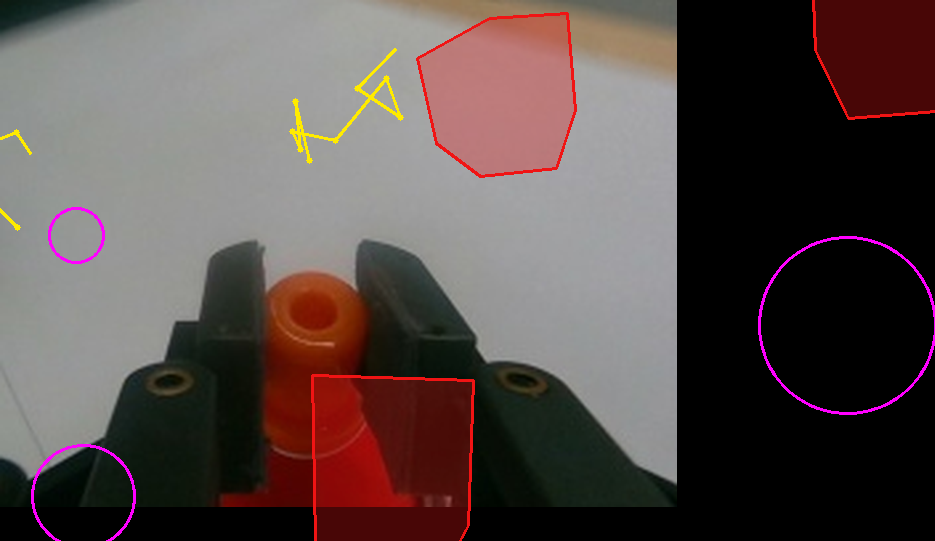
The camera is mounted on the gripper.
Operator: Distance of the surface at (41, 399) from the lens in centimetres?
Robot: 14.5
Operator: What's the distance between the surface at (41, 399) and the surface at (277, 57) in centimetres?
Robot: 20.8
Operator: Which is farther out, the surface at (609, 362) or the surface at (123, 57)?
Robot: surface at (123, 57)
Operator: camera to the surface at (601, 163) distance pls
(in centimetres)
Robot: 22.0
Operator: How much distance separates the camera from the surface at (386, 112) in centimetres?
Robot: 24.9
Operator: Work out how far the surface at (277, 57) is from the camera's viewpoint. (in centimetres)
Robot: 29.2
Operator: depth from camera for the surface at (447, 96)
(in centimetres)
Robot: 25.8
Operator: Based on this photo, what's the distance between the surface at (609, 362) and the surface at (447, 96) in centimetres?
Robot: 14.1
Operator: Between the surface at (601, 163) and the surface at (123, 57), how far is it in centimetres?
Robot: 23.4
